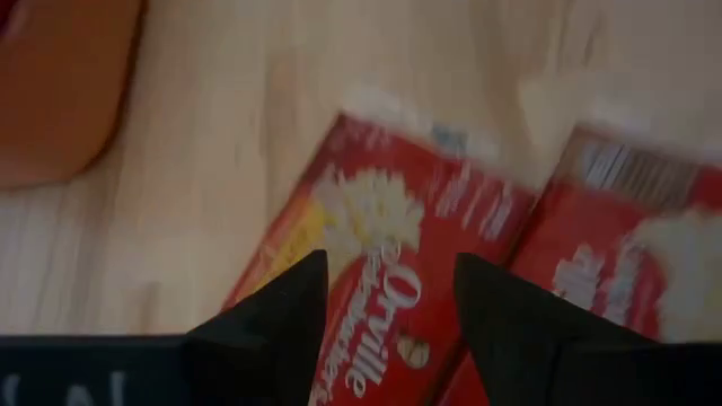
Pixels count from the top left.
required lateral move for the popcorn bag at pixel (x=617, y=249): right
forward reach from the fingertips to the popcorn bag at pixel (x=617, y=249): 0.021 metres
